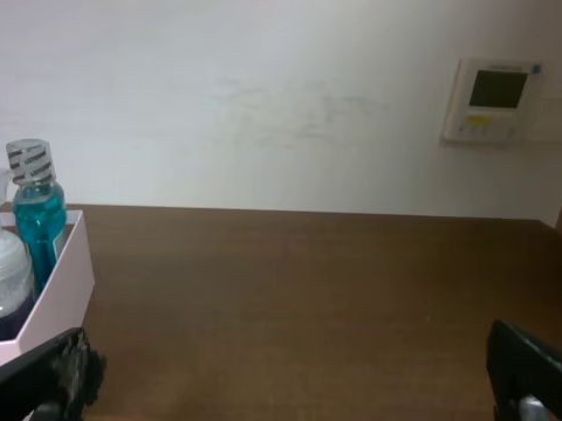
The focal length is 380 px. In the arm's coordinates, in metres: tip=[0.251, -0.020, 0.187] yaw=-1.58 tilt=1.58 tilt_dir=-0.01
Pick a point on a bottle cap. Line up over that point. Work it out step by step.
Bottle cap: pixel (28, 151)
Where the gripper would land: below the image
Error right in the image ≈ -0.198 m
Error up in the image ≈ 0.223 m
Image right, in the arm's axes = (cos(yaw), sin(yaw)) = (cos(-1.58), sin(-1.58)) = (-0.009, -1.000)
Image up, in the arm's axes = (-sin(yaw), cos(yaw)) = (1.000, -0.009)
Move = error right × image right + error up × image up = -0.198 × (-0.009, -1.000) + 0.223 × (1.000, -0.009) = (0.225, 0.196) m
Goal = tip + move = (0.251, -0.020) + (0.225, 0.196) = (0.476, 0.176) m
Length of the move = √(0.225² + 0.196²) = 0.298 m
Lined up already (within 0.02 m)? 0.298 ≥ 0.02, so no
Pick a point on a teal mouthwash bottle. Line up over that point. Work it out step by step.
Teal mouthwash bottle: pixel (39, 206)
Where the gripper would land: below the image
Error right in the image ≈ -0.192 m
Error up in the image ≈ 0.212 m
Image right, in the arm's axes = (cos(yaw), sin(yaw)) = (cos(-1.58), sin(-1.58)) = (-0.009, -1.000)
Image up, in the arm's axes = (-sin(yaw), cos(yaw)) = (1.000, -0.009)
Move = error right × image right + error up × image up = -0.192 × (-0.009, -1.000) + 0.212 × (1.000, -0.009) = (0.214, 0.190) m
Goal = tip + move = (0.251, -0.020) + (0.214, 0.190) = (0.465, 0.170) m
Length of the move = √(0.214² + 0.190²) = 0.286 m
Lined up already (within 0.02 m)? 0.286 ≥ 0.02, so no
